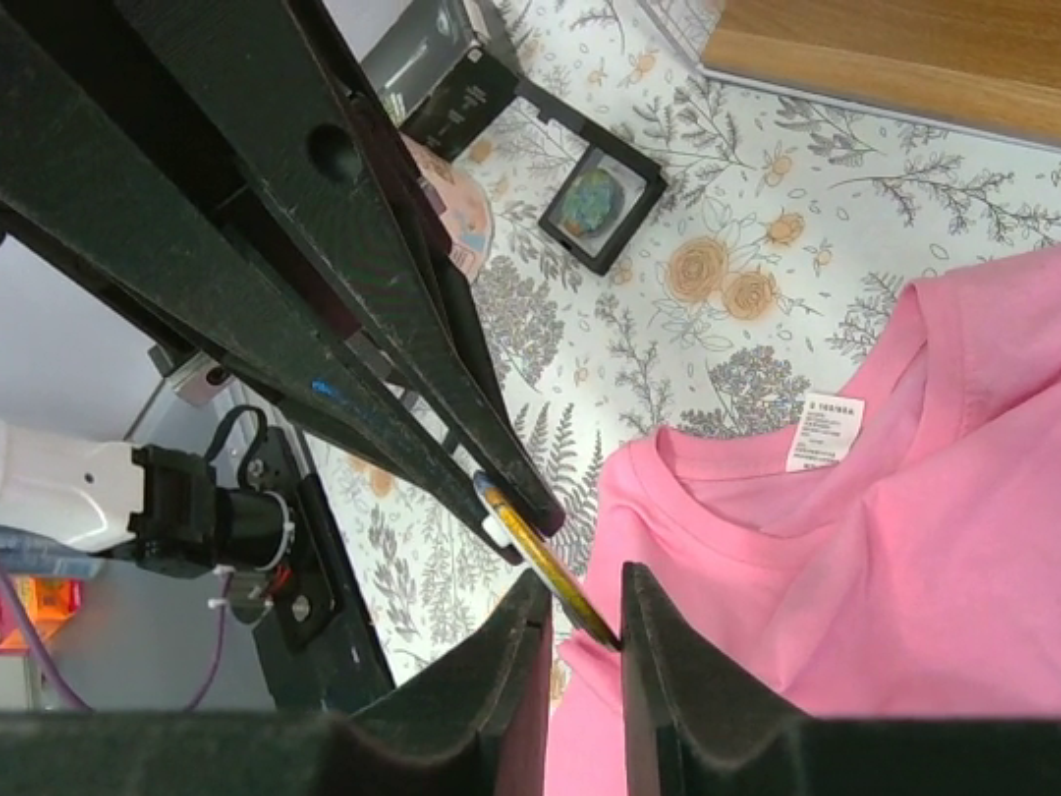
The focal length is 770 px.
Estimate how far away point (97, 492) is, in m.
0.490
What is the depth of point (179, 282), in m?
0.129
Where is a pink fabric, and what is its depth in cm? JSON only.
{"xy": [1008, 555], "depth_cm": 32.0}
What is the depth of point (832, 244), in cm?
39.4
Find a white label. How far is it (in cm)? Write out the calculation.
Pixel: (828, 427)
Endpoints: (817, 467), (837, 397)
Size in pixels = √((837 − 817)² + (467 − 397)²) = 73 px
True size ≈ 3.5 cm
Depth = focal length × true size ÷ size in pixels = 770 × 3.5 ÷ 73 = 36.9 cm
